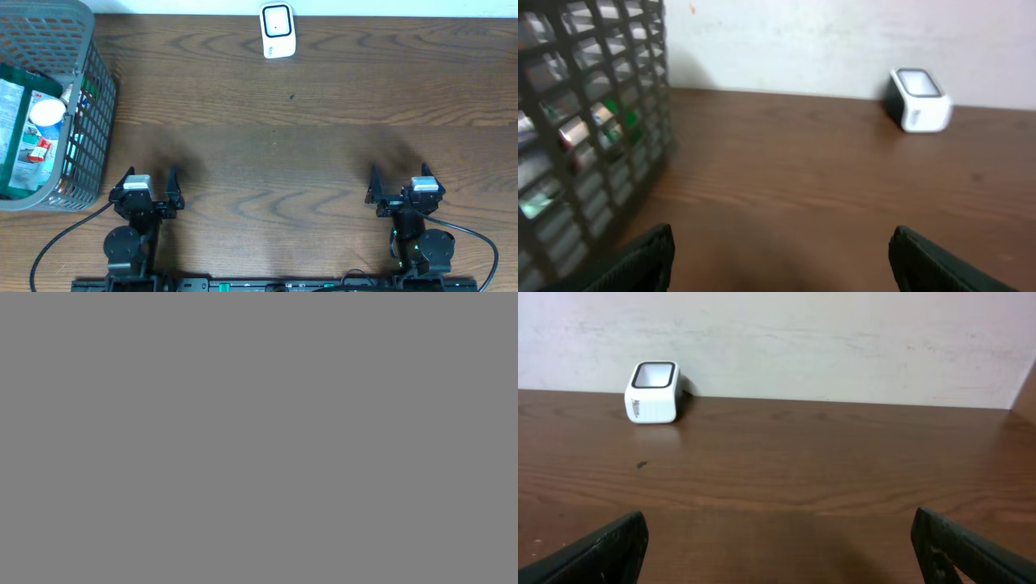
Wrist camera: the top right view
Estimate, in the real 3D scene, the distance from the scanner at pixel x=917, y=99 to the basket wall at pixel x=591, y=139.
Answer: 18.9 inches
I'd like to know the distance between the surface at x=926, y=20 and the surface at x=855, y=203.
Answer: 16.3 inches
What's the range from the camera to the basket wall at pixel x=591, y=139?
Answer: 8.0 inches
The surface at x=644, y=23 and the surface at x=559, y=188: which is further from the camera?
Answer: the surface at x=644, y=23
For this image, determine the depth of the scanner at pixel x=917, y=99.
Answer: 18.3 inches
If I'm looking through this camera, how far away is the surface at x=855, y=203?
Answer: 13.4 inches
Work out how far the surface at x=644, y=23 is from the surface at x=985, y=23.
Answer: 24.1 inches
